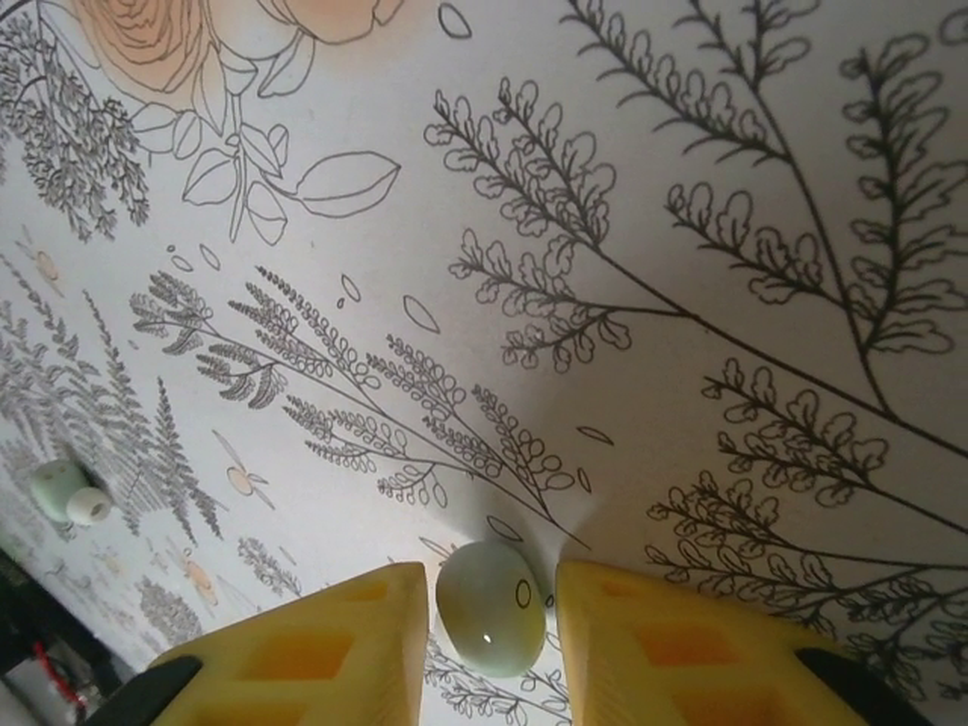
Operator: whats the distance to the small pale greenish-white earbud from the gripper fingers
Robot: 0.5 centimetres
